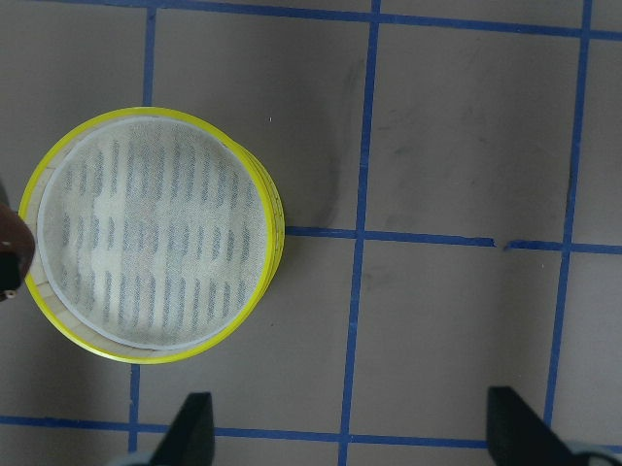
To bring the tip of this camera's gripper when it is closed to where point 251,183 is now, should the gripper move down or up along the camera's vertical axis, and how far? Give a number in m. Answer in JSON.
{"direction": "up", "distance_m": 0.102}

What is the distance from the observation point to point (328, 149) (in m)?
0.50

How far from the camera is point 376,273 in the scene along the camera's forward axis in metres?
0.51

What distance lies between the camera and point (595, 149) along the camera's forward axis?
50.4cm

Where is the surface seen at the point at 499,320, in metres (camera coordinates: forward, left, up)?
(0.516, -0.209, -0.105)

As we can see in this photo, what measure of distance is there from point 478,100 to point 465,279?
0.20m

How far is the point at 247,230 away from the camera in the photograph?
0.41 m

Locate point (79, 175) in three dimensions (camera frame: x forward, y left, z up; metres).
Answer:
(0.399, 0.212, 0.049)

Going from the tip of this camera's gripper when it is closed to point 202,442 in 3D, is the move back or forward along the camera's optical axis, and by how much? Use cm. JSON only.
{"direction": "back", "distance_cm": 2.8}

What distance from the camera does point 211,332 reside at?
1.344ft

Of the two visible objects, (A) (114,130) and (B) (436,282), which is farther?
(B) (436,282)

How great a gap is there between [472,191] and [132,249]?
1.187 feet

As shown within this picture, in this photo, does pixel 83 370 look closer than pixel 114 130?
No

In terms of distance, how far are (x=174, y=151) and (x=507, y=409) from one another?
35.4 cm

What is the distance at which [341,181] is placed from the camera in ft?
1.64

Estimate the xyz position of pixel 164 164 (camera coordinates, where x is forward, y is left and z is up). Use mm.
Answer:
(408, 138, 60)

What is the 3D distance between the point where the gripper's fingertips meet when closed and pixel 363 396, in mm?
384

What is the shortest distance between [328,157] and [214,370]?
10.75 inches

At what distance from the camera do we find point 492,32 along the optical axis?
492mm

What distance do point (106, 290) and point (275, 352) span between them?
19.5 centimetres

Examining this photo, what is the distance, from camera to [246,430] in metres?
0.52

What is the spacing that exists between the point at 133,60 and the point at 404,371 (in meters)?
0.46

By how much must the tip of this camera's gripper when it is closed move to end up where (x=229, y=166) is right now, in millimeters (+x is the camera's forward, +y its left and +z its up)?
(244, 89, 117)

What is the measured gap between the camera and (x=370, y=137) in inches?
19.57
